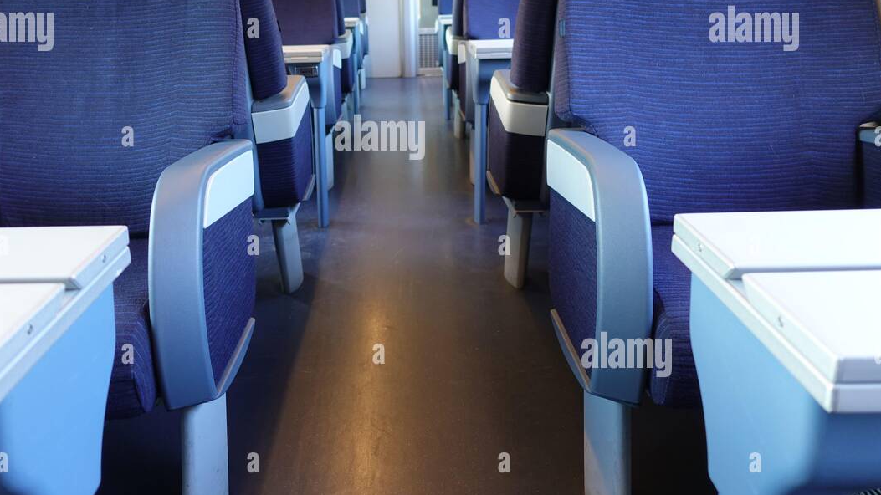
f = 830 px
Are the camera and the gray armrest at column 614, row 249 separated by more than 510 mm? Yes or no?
Yes.

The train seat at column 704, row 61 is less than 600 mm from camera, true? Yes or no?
No.

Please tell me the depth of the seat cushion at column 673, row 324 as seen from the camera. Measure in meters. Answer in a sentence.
From where the picture was taken, the seat cushion at column 673, row 324 is about 1.004 m away.

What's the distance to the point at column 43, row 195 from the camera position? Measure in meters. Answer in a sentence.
The estimated depth of the point at column 43, row 195 from the camera is 1.334 m.

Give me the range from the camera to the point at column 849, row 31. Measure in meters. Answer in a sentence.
The point at column 849, row 31 is at a depth of 1.302 m.

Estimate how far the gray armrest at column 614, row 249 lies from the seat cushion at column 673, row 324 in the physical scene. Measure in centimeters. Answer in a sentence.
The 3D distance between the seat cushion at column 673, row 324 and the gray armrest at column 614, row 249 comes to 11.3 cm.

